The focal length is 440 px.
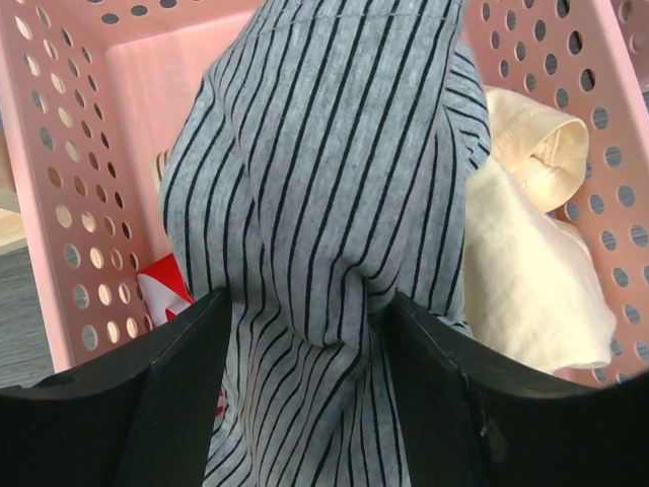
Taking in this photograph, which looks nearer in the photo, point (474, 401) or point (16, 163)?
point (474, 401)

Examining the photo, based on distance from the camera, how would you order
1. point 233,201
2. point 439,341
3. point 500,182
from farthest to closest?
point 500,182, point 233,201, point 439,341

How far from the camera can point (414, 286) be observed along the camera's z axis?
5.02 inches

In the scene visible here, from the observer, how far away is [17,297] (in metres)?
0.221

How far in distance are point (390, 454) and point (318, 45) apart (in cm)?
11.4

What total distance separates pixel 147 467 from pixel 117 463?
12mm

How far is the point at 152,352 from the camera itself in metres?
0.089

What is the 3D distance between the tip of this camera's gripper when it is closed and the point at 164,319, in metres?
0.083

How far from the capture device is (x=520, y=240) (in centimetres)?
14.9

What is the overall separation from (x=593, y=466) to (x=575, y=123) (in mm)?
156

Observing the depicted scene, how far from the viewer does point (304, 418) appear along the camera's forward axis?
0.129 m

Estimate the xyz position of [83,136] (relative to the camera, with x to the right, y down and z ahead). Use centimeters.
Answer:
(-10.4, -4.6, 18.6)

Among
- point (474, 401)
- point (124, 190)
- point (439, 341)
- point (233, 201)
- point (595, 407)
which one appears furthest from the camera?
point (124, 190)

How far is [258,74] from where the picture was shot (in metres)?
0.115

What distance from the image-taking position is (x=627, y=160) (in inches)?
6.10

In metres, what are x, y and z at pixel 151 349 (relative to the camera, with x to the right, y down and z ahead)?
(-0.036, 0.022, 0.091)

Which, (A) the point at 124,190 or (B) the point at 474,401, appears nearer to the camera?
(B) the point at 474,401

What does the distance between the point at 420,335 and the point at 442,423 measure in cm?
2.3

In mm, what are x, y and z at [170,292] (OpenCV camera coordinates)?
(-65, 21, 185)

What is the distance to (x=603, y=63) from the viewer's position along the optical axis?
6.05 inches

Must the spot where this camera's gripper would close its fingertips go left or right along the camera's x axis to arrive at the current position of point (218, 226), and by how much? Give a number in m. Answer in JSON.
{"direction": "left", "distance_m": 0.024}

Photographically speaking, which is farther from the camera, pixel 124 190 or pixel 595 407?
pixel 124 190

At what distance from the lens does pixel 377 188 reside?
0.112m

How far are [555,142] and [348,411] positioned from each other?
0.131 m

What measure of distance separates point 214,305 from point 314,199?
43 mm

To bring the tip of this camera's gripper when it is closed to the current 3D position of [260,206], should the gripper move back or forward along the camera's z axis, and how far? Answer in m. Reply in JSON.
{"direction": "back", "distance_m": 0.033}

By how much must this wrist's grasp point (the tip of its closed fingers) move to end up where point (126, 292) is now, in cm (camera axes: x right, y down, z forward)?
(-7.9, 0.1, 3.8)
